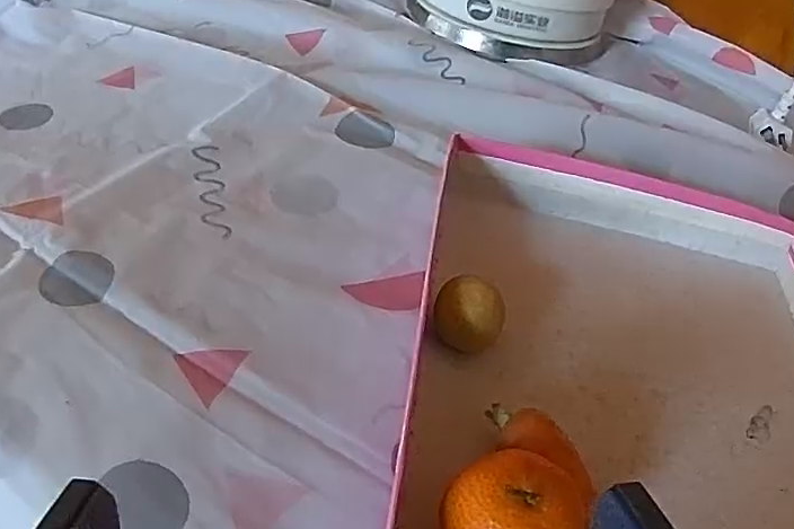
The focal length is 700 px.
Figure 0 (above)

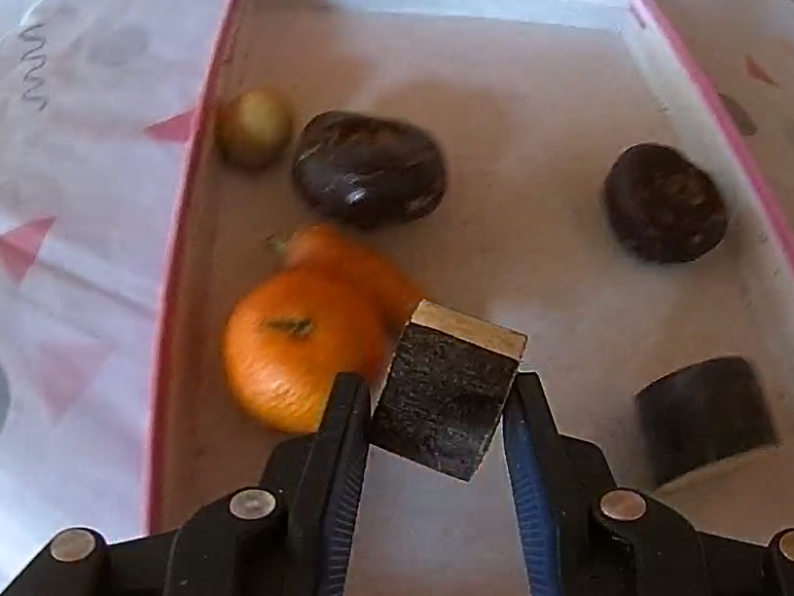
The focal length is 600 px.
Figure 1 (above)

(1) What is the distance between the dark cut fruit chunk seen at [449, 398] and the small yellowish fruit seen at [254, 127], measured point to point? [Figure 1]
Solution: approx 11 centimeters
